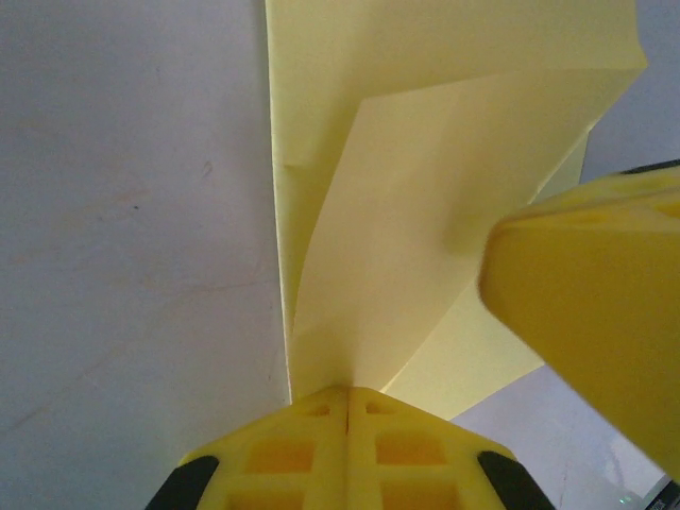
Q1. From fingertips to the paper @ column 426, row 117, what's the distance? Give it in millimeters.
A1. 64 mm

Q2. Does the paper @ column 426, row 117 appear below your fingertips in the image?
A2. no

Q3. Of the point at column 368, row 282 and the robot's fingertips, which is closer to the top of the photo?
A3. the point at column 368, row 282

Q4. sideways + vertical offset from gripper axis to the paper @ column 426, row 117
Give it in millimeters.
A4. right by 15 mm; up by 61 mm

